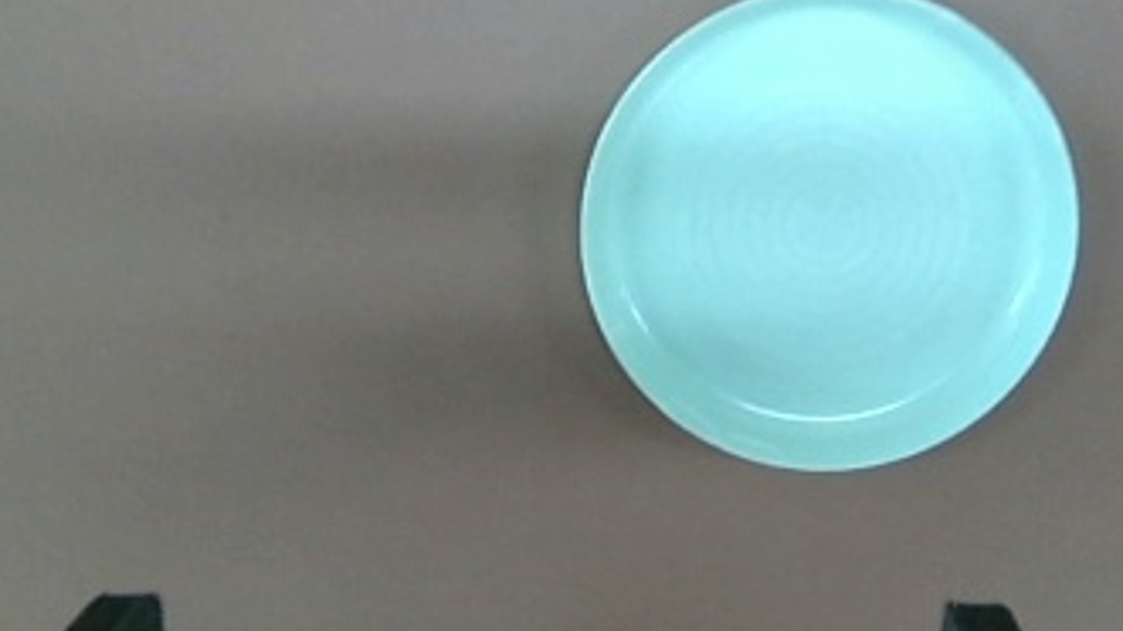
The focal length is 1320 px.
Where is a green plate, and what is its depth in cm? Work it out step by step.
Pixel: (826, 195)
Edges: (581, 227), (1077, 227)
Size in pixels = 1077 - 581 = 496 px
Physical size ≈ 18.5 cm
Distance = focal length · physical size / size in pixels = 1320 · 18.5 / 496 = 49.2 cm
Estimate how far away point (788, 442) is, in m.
0.505
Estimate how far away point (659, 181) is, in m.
0.497
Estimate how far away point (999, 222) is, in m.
0.494
